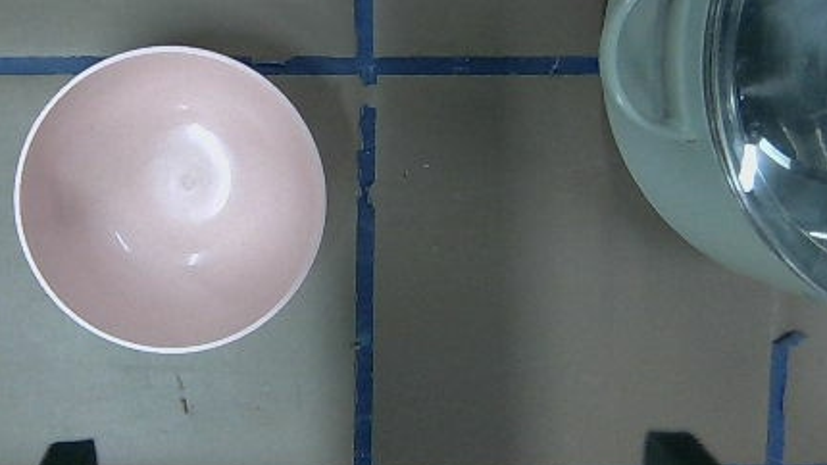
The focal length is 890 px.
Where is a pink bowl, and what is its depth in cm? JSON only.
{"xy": [168, 196], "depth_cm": 48.6}
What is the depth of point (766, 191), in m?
0.37
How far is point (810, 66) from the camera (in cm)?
44.9
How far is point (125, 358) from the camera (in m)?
0.50
